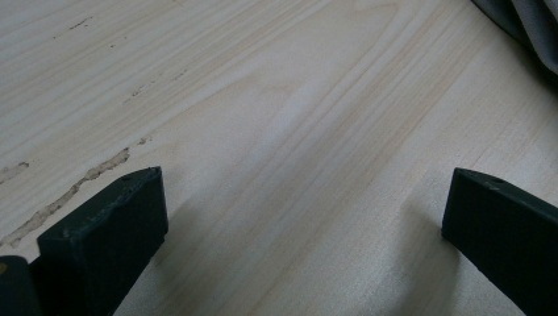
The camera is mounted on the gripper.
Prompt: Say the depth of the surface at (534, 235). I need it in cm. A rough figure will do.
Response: Depth: 6 cm.

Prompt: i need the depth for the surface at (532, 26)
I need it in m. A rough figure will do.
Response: Estimated at 0.13 m.

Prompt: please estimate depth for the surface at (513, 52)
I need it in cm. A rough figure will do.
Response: That's 14 cm.

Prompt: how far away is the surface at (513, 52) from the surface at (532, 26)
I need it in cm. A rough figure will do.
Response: Roughly 1 cm in a straight line.

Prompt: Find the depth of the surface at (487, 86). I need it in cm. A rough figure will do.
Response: It's about 13 cm away.

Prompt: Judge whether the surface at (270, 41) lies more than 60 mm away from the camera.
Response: Yes

